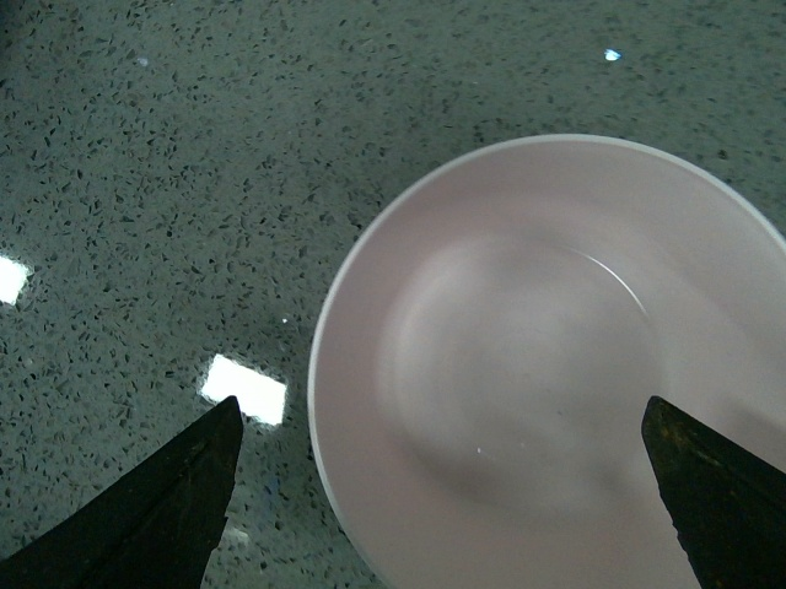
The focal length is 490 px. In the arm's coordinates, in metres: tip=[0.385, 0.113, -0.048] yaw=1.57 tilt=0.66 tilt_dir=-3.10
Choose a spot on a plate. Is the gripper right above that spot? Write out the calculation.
Plate: at (555, 281)
Spot straight below the gripper: (423, 396)
Offset right in the image ≈ 0.040 m
Offset up in the image ≈ 0.036 m
Image right, in the arm's axes = (cos(yaw), sin(yaw)) = (cos(1.57), sin(1.57)) = (0.001, 1.000)
Image up, in the arm's axes = (-sin(yaw), cos(yaw)) = (-1.000, 0.001)
Move = offset right × image right + offset up × image up = 0.040 × (0.001, 1.000) + 0.036 × (-1.000, 0.001) = (-0.036, 0.040) m
Goal = tip + move = (0.385, 0.113) + (-0.036, 0.040) = (0.349, 0.153) m
Distance to move = √((-0.036)² + 0.040²) = 0.054 m
Lined up (within 0.02 m)? 0.054 ≥ 0.02, so no
